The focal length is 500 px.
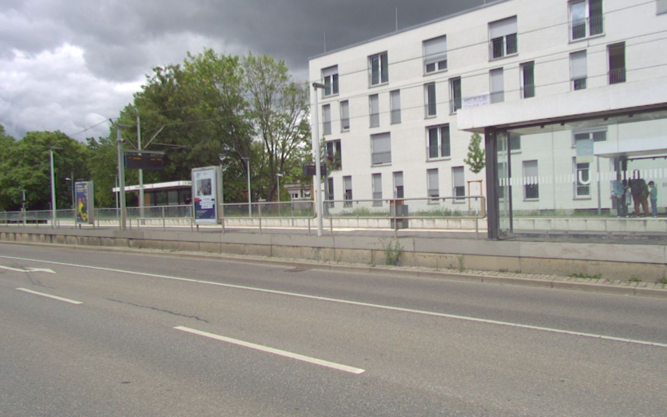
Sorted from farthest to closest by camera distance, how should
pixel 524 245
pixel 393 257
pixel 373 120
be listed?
pixel 373 120, pixel 393 257, pixel 524 245

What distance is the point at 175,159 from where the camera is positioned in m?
42.1

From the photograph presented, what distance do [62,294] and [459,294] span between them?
8.07 meters

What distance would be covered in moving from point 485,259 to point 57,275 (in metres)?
11.8

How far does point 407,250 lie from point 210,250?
294 inches

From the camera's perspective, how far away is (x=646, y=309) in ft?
24.4

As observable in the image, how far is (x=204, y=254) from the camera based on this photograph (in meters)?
16.5

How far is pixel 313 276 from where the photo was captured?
12442 millimetres

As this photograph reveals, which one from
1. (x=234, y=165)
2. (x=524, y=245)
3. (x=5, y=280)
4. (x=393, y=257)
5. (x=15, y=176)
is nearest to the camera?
(x=524, y=245)

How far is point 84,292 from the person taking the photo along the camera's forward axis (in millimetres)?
10750

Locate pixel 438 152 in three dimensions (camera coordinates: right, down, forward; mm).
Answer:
(7471, -3854, 35783)

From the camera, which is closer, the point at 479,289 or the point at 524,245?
the point at 479,289

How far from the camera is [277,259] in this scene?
14.3 m

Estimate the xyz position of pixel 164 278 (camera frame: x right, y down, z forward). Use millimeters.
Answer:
(-4320, 1733, 12761)

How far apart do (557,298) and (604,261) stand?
1243mm

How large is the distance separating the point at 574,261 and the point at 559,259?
0.26 metres

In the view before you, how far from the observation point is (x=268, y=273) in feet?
44.0

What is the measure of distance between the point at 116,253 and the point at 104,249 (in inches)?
48.3

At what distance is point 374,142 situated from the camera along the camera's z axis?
129ft

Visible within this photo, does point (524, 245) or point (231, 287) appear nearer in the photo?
point (524, 245)

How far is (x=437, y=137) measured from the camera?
35726mm

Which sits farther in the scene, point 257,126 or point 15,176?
point 15,176

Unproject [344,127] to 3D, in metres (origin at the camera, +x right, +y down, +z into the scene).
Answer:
(0.88, -6.47, 41.22)
